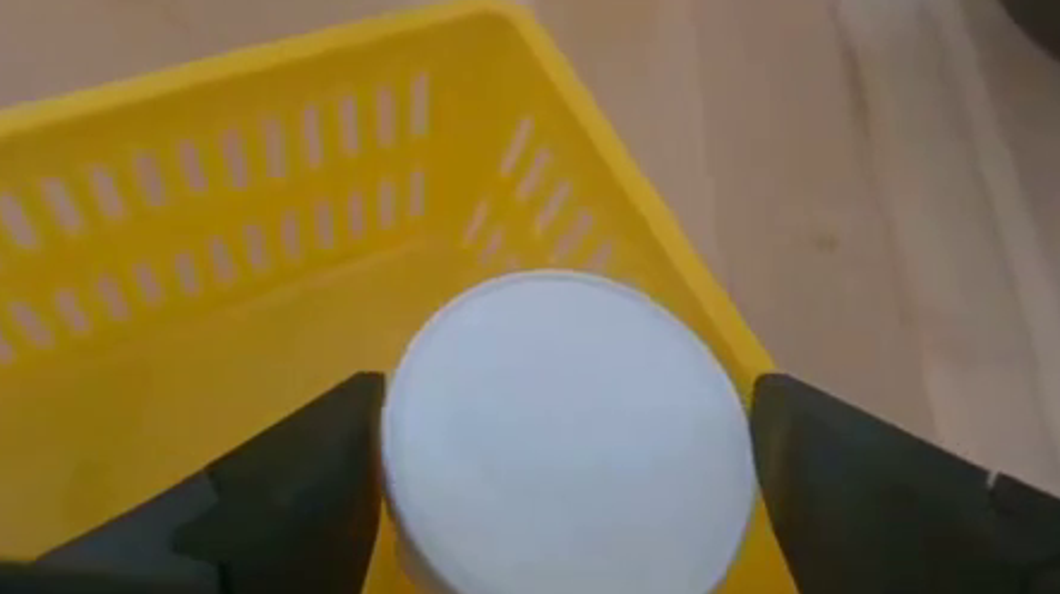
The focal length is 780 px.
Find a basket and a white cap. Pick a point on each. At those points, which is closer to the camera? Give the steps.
Basket: pixel (68, 281), depth ≈ 13.5 cm
White cap: pixel (574, 485), depth ≈ 9.0 cm
Comparison: 9.0 < 13.5
Closer: white cap
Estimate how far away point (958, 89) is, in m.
0.236
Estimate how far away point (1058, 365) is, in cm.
19.6
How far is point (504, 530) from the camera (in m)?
0.086
